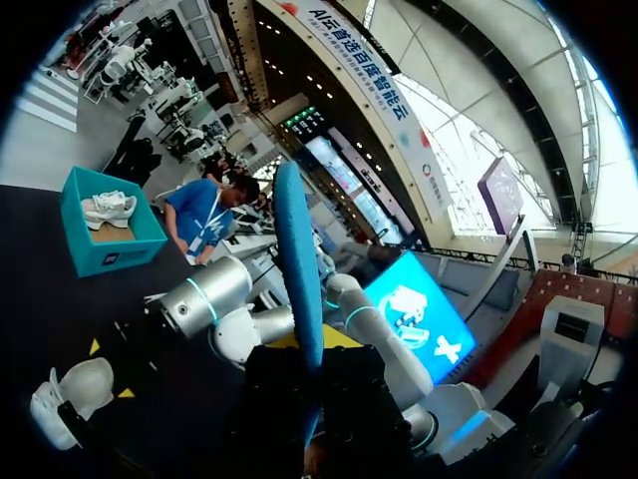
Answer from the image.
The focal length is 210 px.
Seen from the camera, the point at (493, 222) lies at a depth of 57.8 inches.
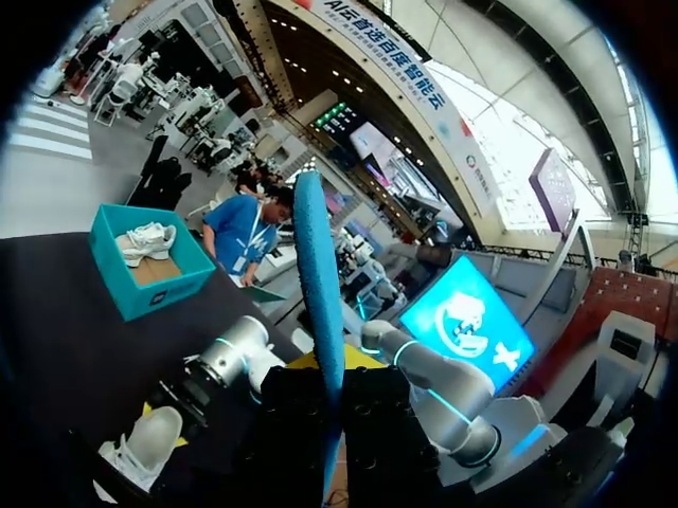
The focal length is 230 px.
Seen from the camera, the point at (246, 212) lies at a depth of 52.5 inches.
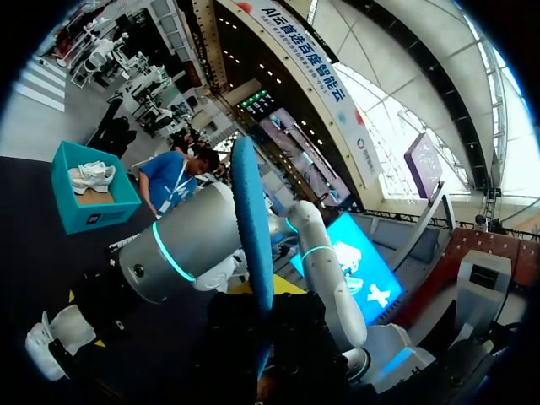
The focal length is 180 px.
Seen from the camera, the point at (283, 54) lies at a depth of 182.2 inches.
